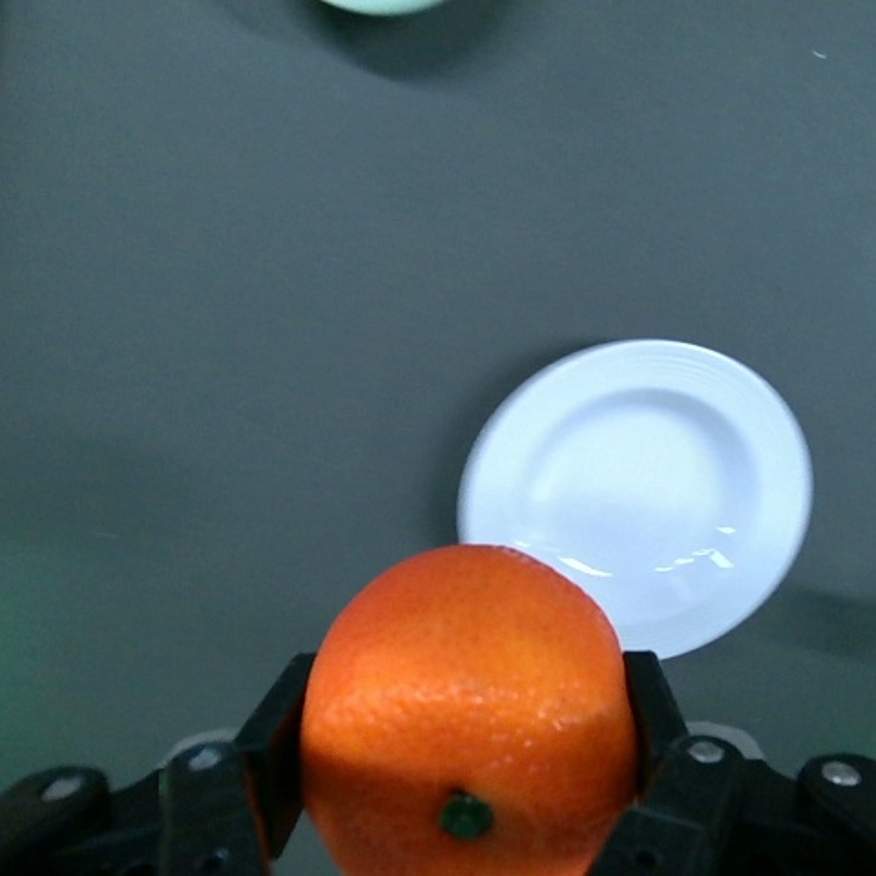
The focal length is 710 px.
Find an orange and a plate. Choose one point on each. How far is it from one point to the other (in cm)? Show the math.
Orange: at (469, 721), depth ≈ 12.0 cm
Plate: at (645, 466), depth ≈ 46.2 cm
Difference in the image plane ≈ 9.5 cm
Depth difference = 46.2 − 12.0 = 34.2 cm
Straight-line distance = √(difference in the image plane² + depth difference²) = √(9.5² + 34.2²) = 35.5 cm
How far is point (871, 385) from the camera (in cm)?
47.0
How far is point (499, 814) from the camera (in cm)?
12.0
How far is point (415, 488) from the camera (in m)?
0.458
